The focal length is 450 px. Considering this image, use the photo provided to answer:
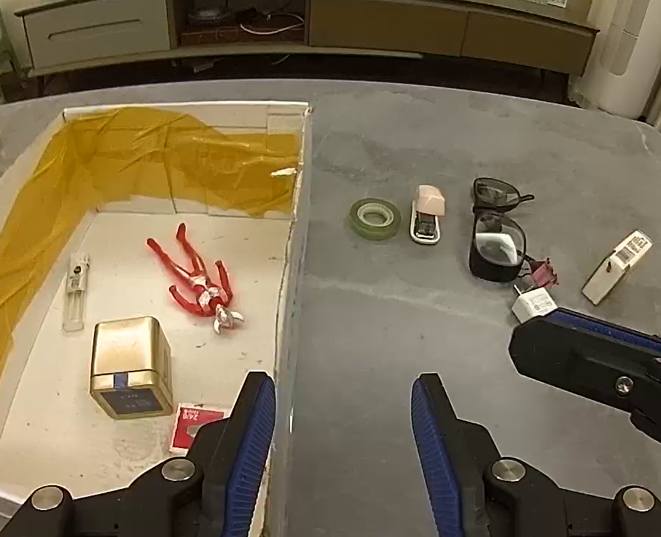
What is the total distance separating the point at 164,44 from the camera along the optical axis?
4.616ft

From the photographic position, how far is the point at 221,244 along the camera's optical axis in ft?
1.29

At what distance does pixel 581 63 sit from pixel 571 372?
1.93 m

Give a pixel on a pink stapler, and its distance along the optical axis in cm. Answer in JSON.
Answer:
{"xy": [428, 213], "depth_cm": 38.8}

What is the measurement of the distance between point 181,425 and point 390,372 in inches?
5.94

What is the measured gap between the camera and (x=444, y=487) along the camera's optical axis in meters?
0.08

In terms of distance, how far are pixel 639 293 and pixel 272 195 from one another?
380 mm

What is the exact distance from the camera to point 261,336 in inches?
13.03

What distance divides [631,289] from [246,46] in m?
1.49

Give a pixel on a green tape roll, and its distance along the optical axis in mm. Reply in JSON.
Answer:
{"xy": [375, 218], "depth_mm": 423}

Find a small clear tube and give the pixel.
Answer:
[78,285]

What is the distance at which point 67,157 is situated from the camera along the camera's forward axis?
343mm

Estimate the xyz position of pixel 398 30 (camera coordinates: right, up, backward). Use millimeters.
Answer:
(237, 847, -1426)

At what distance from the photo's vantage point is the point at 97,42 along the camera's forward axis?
4.441ft

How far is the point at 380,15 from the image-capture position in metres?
1.38

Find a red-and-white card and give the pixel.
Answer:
(193,424)

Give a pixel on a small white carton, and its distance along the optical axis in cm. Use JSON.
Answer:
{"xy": [617, 267], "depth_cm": 33.4}

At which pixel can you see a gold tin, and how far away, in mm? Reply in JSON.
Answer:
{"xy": [129, 366], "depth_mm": 253}

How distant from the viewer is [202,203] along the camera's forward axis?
0.41 m

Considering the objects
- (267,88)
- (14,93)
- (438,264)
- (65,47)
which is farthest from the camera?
(14,93)

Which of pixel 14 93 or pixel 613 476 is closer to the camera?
pixel 613 476

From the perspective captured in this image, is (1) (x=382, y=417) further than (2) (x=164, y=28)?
No

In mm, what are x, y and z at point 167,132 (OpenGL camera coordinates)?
(-137, 113, -346)
